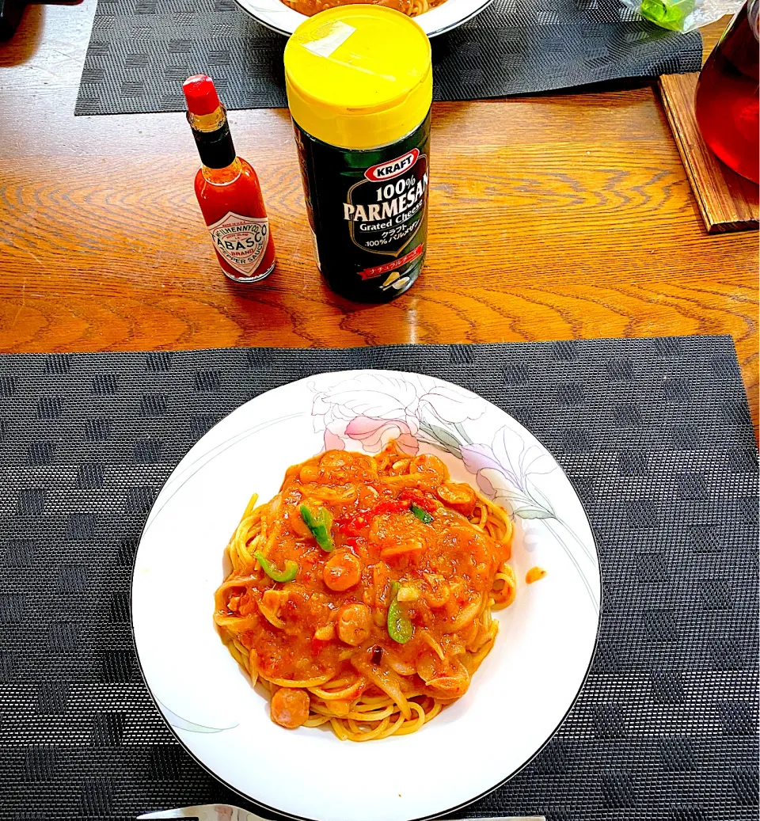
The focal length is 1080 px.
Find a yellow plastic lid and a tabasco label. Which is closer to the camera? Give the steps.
Yellow plastic lid: at (359, 76), depth ~ 52.1 cm
Tabasco label: at (241, 243), depth ~ 63.4 cm
Depths: 52.1 < 63.4
Closer to the camera: yellow plastic lid
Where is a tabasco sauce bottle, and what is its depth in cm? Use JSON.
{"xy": [226, 189], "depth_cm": 60.5}
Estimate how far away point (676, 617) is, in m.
0.57
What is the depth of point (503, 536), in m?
0.56
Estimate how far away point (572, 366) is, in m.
0.64
